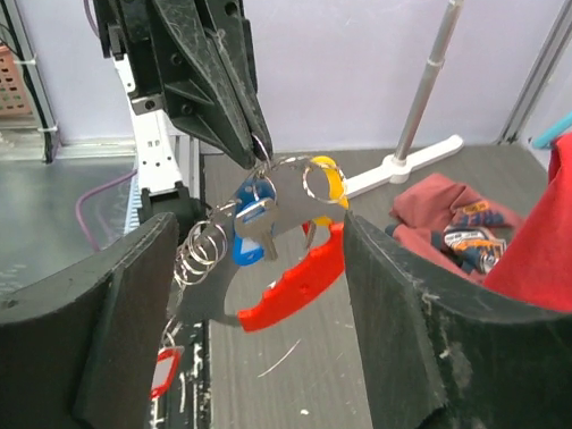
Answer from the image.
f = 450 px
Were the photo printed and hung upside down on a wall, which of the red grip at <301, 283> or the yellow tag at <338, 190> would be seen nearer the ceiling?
The red grip.

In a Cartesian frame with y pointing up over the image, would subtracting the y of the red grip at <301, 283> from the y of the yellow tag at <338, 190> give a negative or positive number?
Positive.

